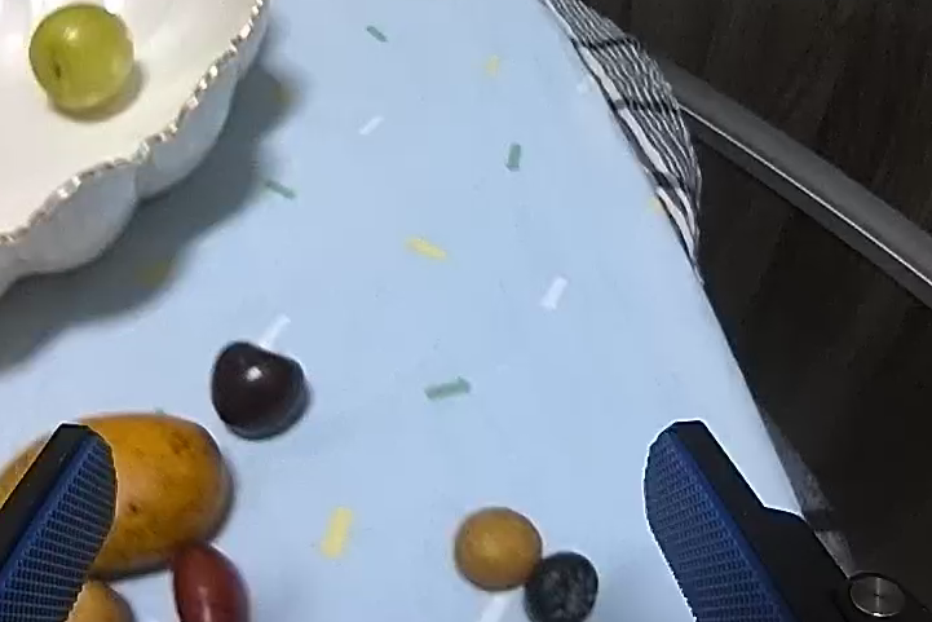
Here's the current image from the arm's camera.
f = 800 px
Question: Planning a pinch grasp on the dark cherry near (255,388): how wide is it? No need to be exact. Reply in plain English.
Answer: About 0.03 metres.

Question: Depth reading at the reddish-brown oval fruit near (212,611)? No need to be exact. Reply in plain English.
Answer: It's 0.18 metres away.

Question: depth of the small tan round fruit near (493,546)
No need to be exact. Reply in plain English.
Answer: About 0.19 metres.

